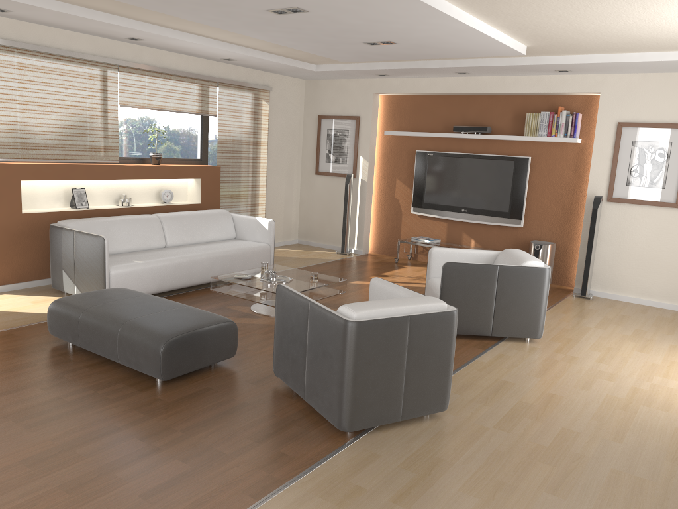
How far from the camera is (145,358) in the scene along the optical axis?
3621mm

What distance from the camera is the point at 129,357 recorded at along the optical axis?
12.2 feet

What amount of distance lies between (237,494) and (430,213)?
6.06 m

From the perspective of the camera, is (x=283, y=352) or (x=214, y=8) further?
(x=214, y=8)

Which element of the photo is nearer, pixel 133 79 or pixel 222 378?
pixel 222 378

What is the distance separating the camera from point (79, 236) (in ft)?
17.2

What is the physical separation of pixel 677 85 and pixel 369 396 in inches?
206

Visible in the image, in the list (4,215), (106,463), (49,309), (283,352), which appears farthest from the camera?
(4,215)

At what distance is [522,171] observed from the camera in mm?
7350

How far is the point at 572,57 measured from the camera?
599cm

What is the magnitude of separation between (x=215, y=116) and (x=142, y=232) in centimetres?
247

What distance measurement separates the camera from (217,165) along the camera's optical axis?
768 cm

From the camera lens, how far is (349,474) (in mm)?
2800

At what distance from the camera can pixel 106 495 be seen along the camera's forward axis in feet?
8.28

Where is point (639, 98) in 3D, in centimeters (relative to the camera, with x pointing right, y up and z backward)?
(327, 170, -638)

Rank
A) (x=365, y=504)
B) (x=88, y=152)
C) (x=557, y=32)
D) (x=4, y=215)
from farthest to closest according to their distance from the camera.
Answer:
(x=88, y=152) > (x=4, y=215) > (x=557, y=32) > (x=365, y=504)

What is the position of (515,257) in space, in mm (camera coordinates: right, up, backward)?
(1527, -26, -5080)

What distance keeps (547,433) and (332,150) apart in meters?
6.14

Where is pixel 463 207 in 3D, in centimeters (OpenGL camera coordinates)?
(167, 62, -785)

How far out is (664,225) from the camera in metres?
6.39

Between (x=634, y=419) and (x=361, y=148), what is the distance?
18.7ft

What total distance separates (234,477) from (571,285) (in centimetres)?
569
